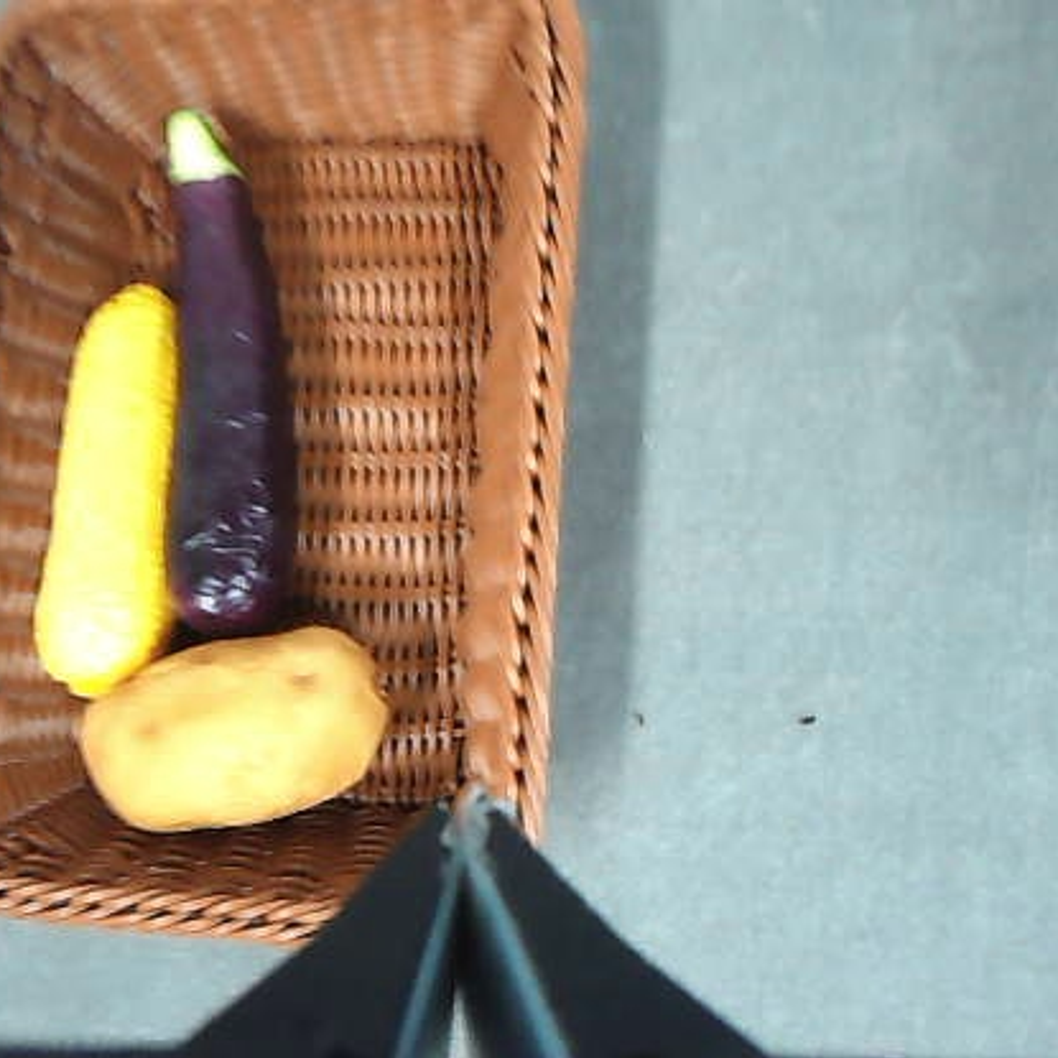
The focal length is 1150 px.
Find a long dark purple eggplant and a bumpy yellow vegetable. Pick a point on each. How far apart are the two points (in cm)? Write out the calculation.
Long dark purple eggplant: pixel (233, 508), depth ≈ 34.5 cm
Bumpy yellow vegetable: pixel (103, 618), depth ≈ 34.6 cm
Offset in the image plane ≈ 5.1 cm
Depth offset = 34.6 - 34.5 = 0.1 cm
Straight-line distance = sqrt(offset in the image plane^2 + depth offset^2) = sqrt(5.1^2 + 0.1^2) = 5.1 cm
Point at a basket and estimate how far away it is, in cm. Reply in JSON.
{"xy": [409, 128], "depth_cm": 38.2}
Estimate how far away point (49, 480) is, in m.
0.374
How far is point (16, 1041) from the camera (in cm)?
40.5
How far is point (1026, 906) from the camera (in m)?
0.353
